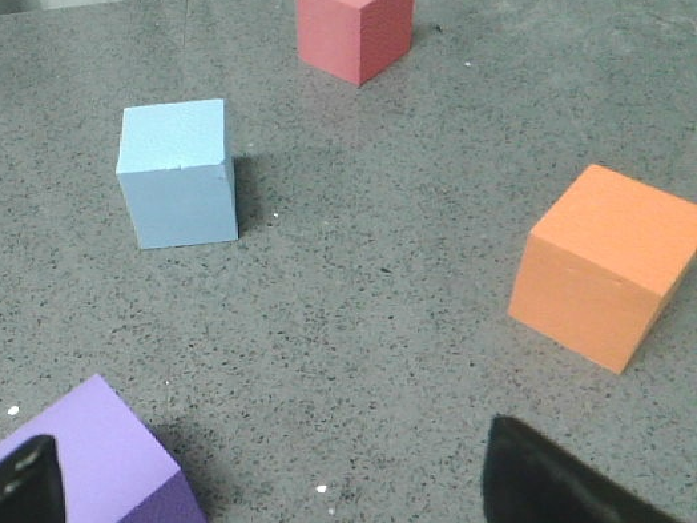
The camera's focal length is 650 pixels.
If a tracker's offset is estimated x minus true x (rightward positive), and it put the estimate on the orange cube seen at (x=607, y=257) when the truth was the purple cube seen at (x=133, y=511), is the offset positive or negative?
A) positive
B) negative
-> A
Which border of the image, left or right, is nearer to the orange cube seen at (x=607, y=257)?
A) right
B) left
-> A
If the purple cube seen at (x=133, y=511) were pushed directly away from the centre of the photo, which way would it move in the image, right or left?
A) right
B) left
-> B
